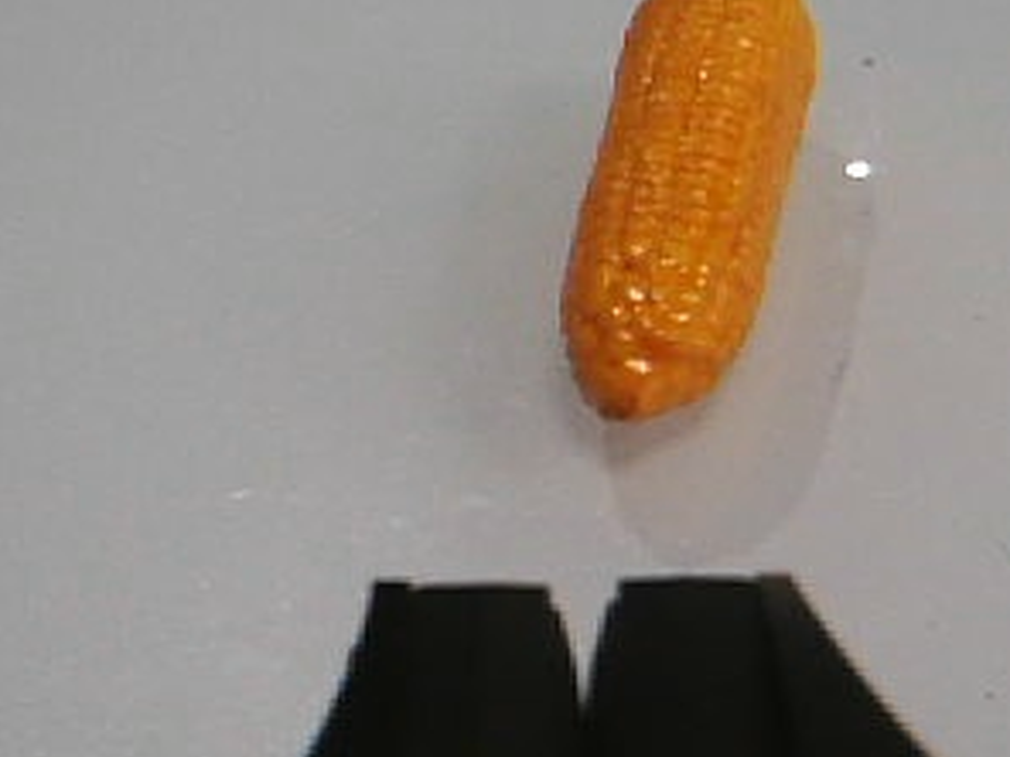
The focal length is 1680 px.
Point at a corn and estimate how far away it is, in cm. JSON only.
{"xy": [718, 69], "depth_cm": 35.6}
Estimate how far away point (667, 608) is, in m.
0.105
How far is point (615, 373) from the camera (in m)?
0.312
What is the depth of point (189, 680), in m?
0.295
